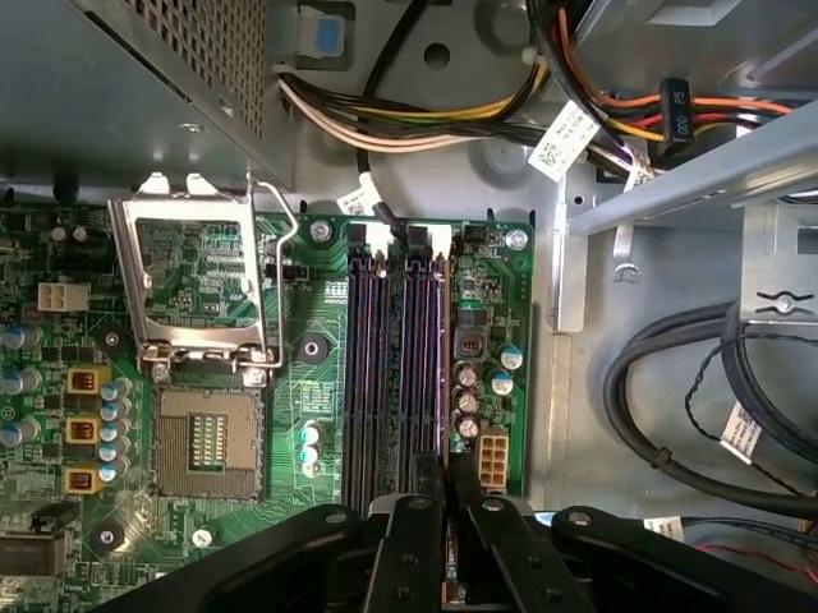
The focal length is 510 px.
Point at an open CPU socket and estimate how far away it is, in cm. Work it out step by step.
Position in the image: (203, 442)
Endpoints: (206, 497), (210, 388)
Apparent span = sqrt((210 - 206)^2 + (497 - 388)^2) = 109 px
Actual span ≈ 4.1 cm
Distance from the camera = focal length * actual span / apparent span = 510 * 4.1 / 109 = 19.2 cm
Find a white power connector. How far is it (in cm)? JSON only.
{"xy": [493, 457], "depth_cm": 17.9}
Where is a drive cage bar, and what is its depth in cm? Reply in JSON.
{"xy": [690, 180], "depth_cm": 10.5}
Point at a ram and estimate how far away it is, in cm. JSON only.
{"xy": [447, 383], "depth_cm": 17.5}
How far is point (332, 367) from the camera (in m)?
0.188
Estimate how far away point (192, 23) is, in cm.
10.4
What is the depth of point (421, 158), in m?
0.195
